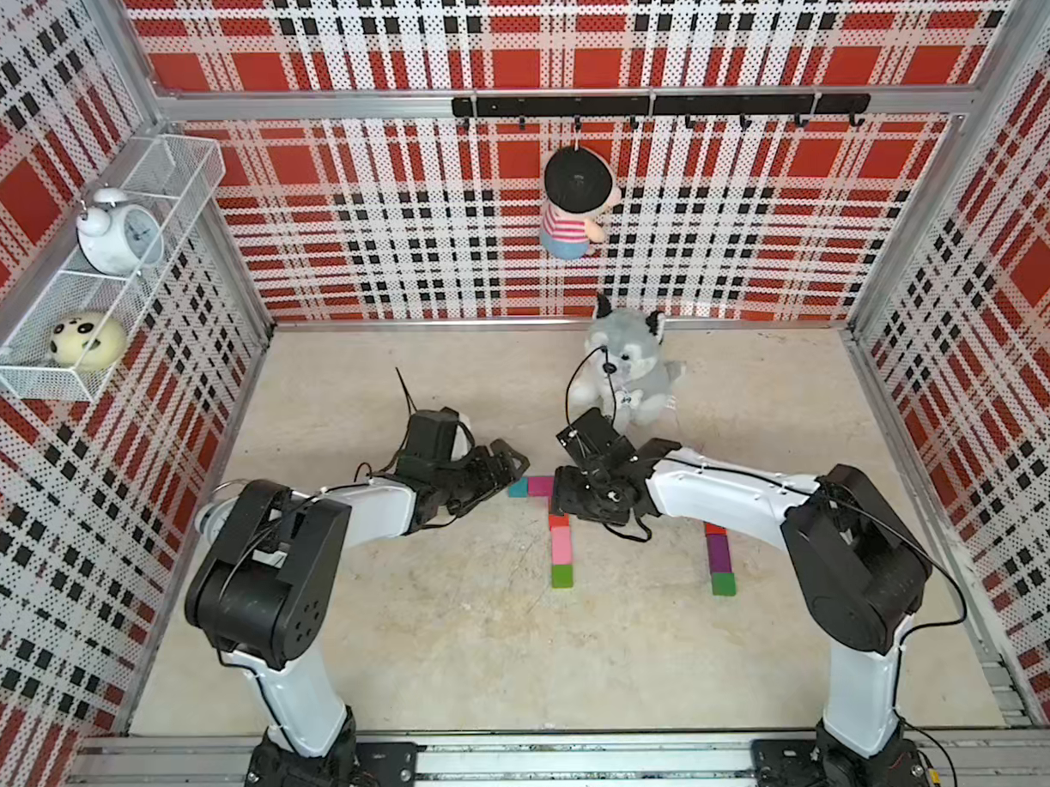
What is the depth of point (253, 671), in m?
0.529
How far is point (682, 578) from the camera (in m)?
0.914
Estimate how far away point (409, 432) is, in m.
0.786
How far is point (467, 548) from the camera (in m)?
0.943
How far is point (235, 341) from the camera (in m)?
1.197
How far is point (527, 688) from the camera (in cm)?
81.6
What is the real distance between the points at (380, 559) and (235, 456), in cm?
33.0
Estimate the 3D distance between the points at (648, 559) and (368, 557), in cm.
41.7
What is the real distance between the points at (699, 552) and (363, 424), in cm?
59.6
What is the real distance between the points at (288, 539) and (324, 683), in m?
0.177
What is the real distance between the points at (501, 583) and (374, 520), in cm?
33.4
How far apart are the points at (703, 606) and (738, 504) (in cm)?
37.0
